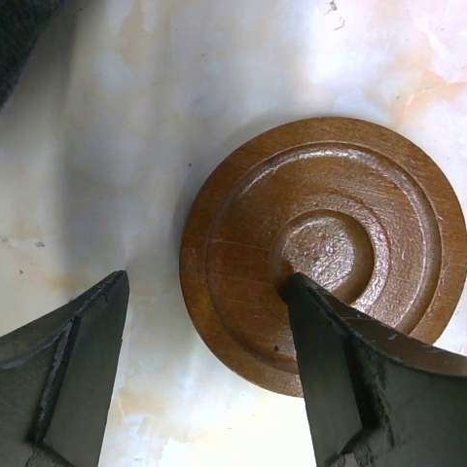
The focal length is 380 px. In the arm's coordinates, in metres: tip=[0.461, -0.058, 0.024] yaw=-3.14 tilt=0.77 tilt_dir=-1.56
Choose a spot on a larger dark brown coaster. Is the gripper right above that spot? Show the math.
Larger dark brown coaster: pixel (333, 199)
Spot straight below the gripper: (207, 283)
Error right in the image: about 0.047 m
Error up in the image: about 0.033 m
Image right, in the arm's axes = (cos(yaw), sin(yaw)) = (cos(-3.14), sin(-3.14)) = (-1.000, -0.002)
Image up, in the arm's axes = (-sin(yaw), cos(yaw)) = (0.002, -1.000)
Move = error right * image right + error up * image up = 0.047 * (-1.000, -0.002) + 0.033 * (0.002, -1.000) = (-0.047, -0.033) m
New position = tip + move = (0.461, -0.058) + (-0.047, -0.033) = (0.414, -0.091) m
Length of the move = sqrt((-0.047)^2 + (-0.033)^2) = 0.057 m
Lined up (within 0.02 m)? 0.057 >= 0.02, so no
